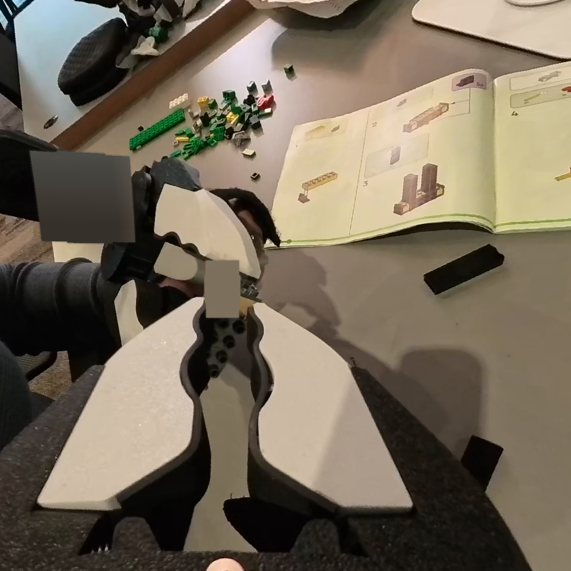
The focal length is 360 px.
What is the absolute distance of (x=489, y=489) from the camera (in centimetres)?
21.4

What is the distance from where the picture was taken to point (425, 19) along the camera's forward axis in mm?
482

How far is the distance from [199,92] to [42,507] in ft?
2.09

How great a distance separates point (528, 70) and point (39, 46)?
116.6 cm

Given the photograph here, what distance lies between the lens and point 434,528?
6.0 cm

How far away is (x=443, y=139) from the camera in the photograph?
35.3cm

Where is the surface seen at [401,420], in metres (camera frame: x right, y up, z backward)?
(0.025, -0.030, -0.081)

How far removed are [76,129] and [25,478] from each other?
72.9 cm

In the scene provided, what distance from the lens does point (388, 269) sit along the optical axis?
31.5 centimetres

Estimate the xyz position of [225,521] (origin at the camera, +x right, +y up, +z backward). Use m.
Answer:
(-0.044, -0.169, -0.234)

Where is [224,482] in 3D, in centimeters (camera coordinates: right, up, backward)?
(-4.7, -14.8, -25.0)

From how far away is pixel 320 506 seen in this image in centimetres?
6.1

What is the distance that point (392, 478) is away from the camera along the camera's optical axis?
0.221ft

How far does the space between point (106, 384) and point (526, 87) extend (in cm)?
42.8

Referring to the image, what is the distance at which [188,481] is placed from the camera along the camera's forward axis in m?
0.06

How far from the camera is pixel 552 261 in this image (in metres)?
0.28

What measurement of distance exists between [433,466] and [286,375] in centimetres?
3.6
